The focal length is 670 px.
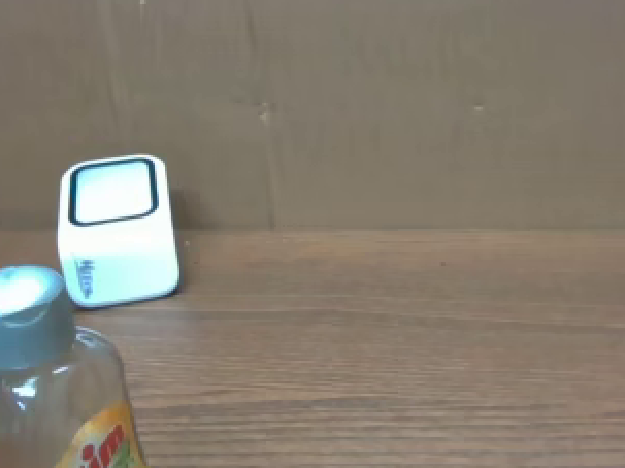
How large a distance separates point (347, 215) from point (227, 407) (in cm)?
27.8

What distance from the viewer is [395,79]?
1.911ft

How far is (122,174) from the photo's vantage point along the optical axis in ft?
1.908

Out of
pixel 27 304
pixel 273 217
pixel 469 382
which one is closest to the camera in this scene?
pixel 27 304

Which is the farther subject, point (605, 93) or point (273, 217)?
point (273, 217)

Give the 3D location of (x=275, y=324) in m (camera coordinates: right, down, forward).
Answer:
(-0.027, 0.067, 0.496)

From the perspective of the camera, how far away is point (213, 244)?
64.1 cm

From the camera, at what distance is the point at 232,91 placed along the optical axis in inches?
24.35

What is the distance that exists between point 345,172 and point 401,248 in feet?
0.299

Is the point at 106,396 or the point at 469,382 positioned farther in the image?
the point at 469,382

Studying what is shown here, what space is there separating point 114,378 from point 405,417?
200 mm

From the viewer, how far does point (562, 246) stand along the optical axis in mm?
574

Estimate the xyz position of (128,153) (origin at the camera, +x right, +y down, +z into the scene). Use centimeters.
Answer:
(-18.2, -8.0, 66.9)

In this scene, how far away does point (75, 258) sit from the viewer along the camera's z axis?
523 mm

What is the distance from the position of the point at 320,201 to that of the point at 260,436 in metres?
0.301

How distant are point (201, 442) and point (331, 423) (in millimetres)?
76

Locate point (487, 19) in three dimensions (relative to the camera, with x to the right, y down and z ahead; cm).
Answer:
(14.4, -17.6, 54.6)

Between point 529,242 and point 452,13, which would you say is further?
point 529,242

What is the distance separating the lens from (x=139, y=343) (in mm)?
491

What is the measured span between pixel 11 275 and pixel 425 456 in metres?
0.234

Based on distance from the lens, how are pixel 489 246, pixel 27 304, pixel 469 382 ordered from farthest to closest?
pixel 489 246
pixel 469 382
pixel 27 304

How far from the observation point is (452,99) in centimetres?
58.0

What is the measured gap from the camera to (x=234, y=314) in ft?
1.697
